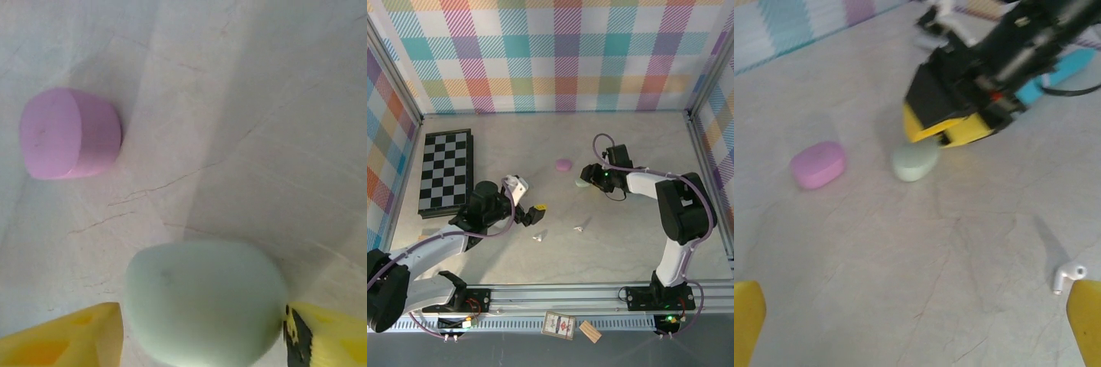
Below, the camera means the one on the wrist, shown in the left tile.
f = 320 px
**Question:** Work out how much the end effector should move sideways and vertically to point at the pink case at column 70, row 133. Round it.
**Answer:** 5 centimetres to the left / 4 centimetres up

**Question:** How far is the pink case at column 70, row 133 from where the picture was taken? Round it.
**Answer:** 13 centimetres

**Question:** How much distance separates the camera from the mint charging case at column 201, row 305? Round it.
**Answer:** 9 centimetres

